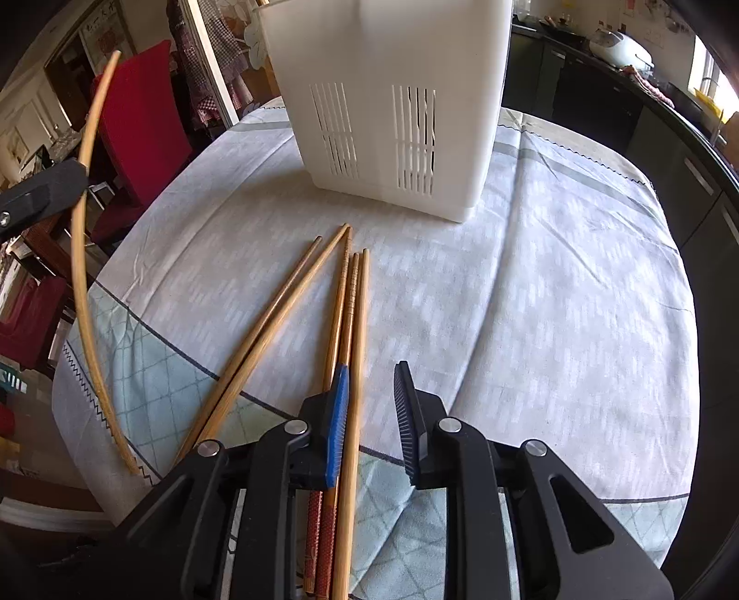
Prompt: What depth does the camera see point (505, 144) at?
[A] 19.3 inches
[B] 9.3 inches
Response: [B] 9.3 inches

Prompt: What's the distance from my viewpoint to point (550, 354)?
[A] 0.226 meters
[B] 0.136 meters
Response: [B] 0.136 meters

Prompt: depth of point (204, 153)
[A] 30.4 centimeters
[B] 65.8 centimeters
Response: [A] 30.4 centimeters

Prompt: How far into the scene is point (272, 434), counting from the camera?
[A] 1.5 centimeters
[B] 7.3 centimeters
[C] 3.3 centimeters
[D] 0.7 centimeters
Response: [B] 7.3 centimeters

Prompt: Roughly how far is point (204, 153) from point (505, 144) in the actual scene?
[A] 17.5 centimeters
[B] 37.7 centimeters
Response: [B] 37.7 centimeters

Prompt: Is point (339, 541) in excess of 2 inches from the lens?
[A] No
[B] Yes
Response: [B] Yes

